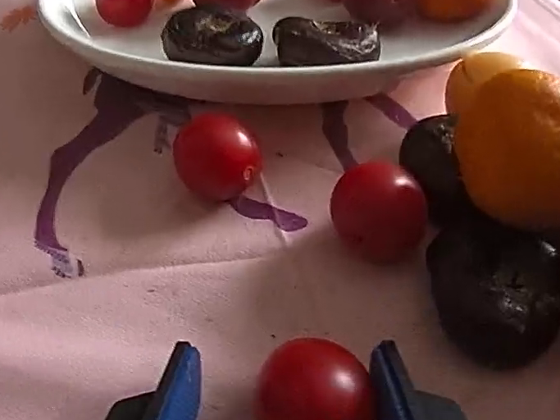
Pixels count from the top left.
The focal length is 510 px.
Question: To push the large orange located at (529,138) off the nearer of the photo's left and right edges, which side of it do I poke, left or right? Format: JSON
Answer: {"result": "left"}

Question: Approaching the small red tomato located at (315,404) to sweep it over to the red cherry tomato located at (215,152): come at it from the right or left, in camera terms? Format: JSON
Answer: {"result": "right"}

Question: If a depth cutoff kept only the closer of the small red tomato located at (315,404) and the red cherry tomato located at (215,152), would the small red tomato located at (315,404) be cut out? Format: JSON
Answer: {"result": "no"}

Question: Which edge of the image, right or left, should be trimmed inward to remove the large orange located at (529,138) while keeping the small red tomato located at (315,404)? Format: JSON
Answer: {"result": "right"}

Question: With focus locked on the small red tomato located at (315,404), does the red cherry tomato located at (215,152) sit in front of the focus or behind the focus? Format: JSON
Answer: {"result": "behind the focus"}

